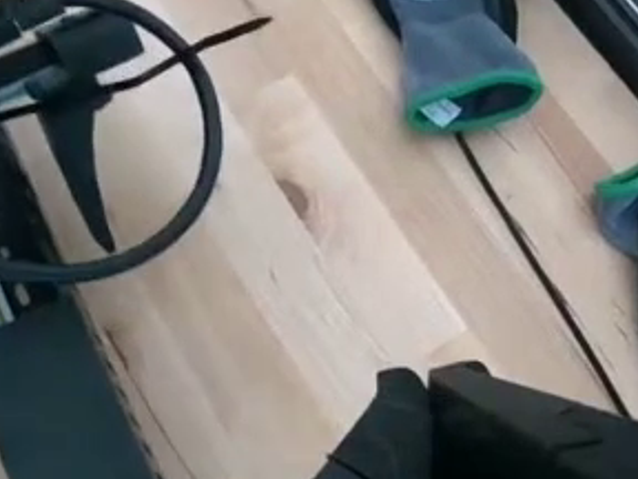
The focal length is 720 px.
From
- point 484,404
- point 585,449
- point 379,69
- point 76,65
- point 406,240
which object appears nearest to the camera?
point 585,449

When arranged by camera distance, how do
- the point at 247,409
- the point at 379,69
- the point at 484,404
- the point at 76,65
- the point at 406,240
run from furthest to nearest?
the point at 379,69
the point at 406,240
the point at 247,409
the point at 76,65
the point at 484,404

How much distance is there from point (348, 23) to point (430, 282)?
17.3cm

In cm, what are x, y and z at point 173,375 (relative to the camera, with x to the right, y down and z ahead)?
(-7.0, 6.7, 35.3)

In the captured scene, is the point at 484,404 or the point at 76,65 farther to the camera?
the point at 76,65

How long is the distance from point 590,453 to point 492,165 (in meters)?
0.364

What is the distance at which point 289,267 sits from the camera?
37.9cm

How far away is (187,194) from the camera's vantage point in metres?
0.392

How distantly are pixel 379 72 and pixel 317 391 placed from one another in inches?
7.67

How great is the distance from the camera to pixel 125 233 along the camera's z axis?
1.254ft

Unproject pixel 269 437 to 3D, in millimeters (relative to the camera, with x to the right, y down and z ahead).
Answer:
(-23, 95, 343)

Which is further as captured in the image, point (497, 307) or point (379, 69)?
point (379, 69)

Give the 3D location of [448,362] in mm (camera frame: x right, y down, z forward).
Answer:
(67, 63, 364)

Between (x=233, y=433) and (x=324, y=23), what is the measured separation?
249mm

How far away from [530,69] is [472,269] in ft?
0.372

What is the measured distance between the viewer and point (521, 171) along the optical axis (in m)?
0.411

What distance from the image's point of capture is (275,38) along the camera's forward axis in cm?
43.7

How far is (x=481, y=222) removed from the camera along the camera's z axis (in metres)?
0.396

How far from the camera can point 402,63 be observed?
42.8cm

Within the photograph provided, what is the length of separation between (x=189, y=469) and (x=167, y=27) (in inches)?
7.78

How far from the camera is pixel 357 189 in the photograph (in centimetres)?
40.0

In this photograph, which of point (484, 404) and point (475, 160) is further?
point (475, 160)

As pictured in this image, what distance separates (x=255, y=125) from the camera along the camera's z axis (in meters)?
0.412
